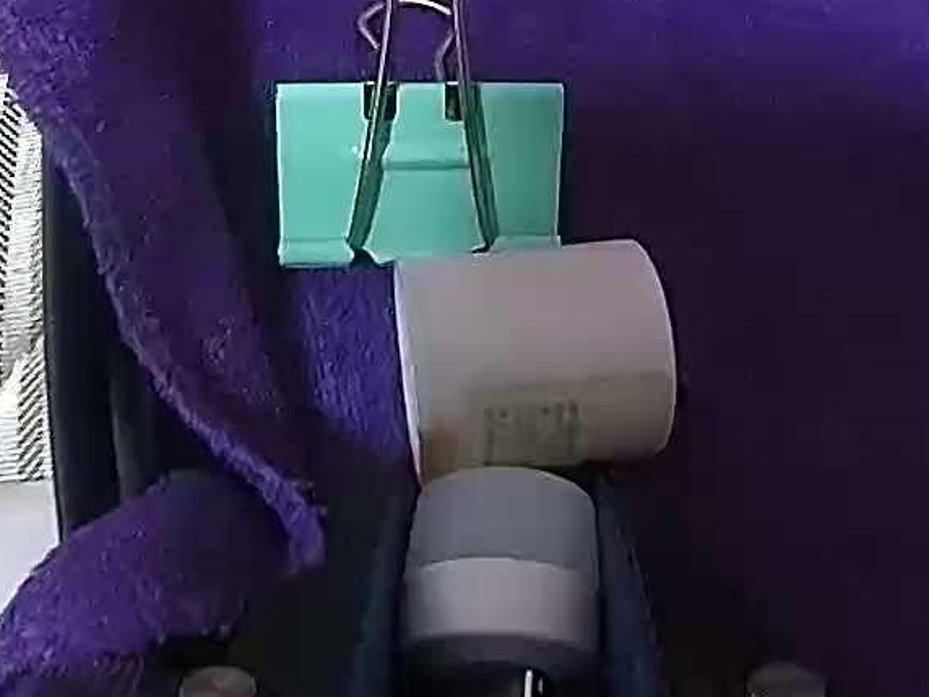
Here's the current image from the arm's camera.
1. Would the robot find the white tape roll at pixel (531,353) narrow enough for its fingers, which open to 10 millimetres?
No
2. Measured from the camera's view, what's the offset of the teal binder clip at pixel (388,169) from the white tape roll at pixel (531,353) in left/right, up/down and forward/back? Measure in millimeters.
19 millimetres left, then 23 millimetres up, then 26 millimetres forward
